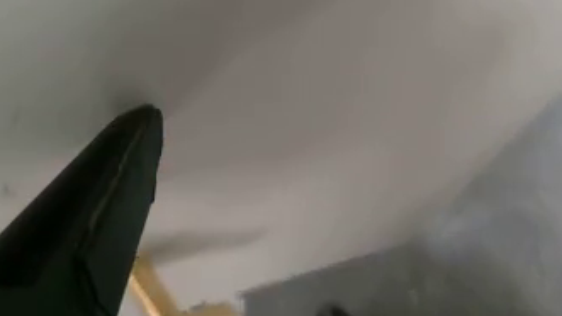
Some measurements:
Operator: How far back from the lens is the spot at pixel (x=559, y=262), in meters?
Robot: Somewhere near 0.697 meters.
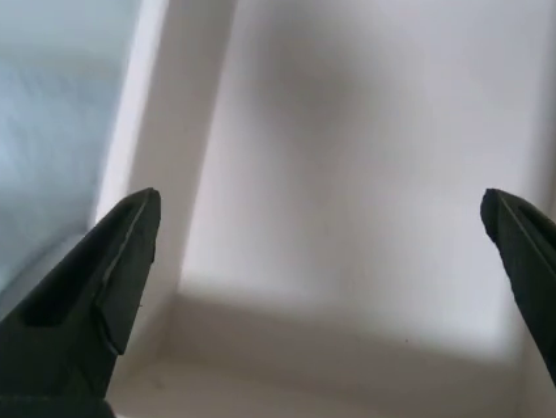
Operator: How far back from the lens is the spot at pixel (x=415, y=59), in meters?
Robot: Somewhere near 0.410 meters.
